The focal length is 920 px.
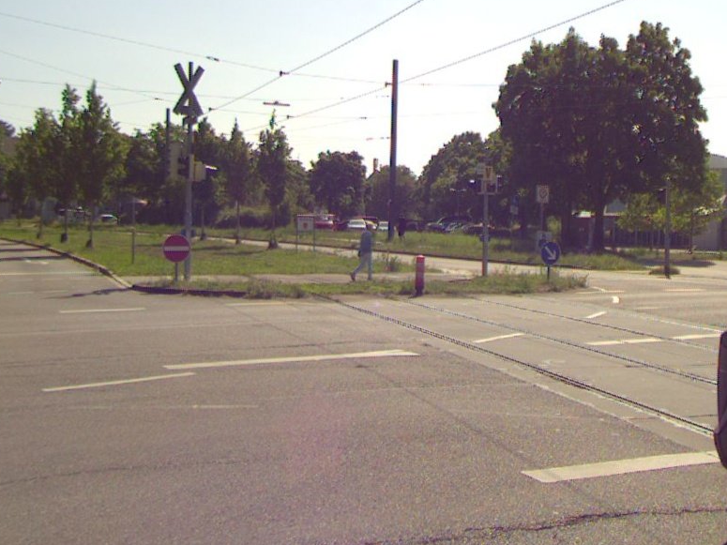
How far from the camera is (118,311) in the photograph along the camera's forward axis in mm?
13804

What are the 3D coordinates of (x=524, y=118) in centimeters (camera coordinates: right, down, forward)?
(892, -816, 5035)

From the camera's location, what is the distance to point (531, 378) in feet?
28.2

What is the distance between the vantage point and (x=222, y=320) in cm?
1281

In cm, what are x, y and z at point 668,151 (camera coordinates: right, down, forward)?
(1867, -712, 5554)

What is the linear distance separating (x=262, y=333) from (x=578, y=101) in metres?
44.5

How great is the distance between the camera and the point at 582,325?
42.5 feet

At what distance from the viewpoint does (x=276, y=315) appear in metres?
13.3

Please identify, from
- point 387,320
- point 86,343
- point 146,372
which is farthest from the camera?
point 387,320

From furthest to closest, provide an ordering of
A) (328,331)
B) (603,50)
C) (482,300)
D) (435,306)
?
(603,50) > (482,300) > (435,306) > (328,331)

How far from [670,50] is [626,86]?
624 cm

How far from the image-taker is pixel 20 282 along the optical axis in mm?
19315

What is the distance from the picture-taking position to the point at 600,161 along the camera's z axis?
48.2 m

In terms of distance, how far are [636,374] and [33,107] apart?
4824 cm

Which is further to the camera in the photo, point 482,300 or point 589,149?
point 589,149

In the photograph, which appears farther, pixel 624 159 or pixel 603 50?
pixel 624 159

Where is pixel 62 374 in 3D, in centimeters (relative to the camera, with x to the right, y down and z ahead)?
(-264, 86, 831)

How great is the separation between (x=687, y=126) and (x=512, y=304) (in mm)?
36484

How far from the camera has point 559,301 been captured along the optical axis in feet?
54.5

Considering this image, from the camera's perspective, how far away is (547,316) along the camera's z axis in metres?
14.0

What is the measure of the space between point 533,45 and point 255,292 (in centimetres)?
3889

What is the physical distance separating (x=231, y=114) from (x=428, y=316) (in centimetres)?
3976

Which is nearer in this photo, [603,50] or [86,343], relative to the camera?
[86,343]
